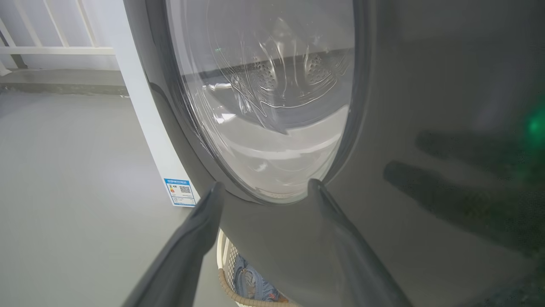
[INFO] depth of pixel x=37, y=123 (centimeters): 95.9
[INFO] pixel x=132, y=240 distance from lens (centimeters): 53.9
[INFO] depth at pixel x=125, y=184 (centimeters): 69.0
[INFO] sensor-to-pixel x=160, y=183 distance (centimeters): 70.0
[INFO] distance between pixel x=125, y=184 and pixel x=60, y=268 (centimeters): 27.5
